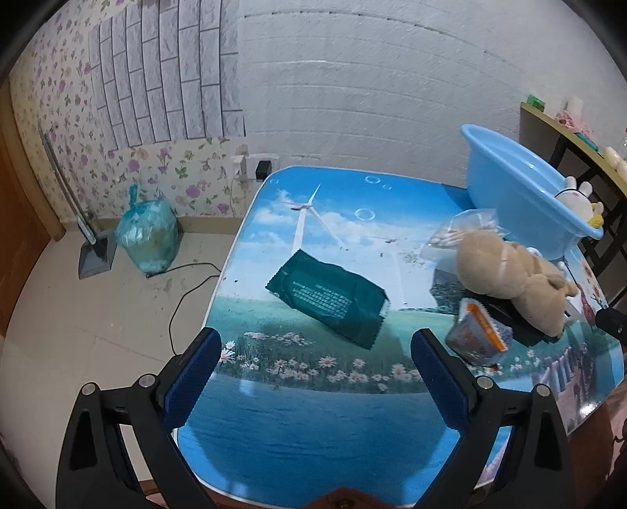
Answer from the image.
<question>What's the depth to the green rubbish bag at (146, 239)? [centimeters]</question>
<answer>Approximately 73.9 cm.</answer>
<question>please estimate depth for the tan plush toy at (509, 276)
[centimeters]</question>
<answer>Approximately 11.8 cm.</answer>
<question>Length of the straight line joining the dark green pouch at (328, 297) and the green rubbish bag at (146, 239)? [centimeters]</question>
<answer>Approximately 86.4 cm.</answer>
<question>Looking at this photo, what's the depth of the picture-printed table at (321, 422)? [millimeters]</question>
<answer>Approximately 120 mm.</answer>
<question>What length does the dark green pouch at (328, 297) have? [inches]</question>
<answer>Approximately 3.4 in.</answer>
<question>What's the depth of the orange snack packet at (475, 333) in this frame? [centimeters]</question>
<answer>Approximately 12.6 cm.</answer>
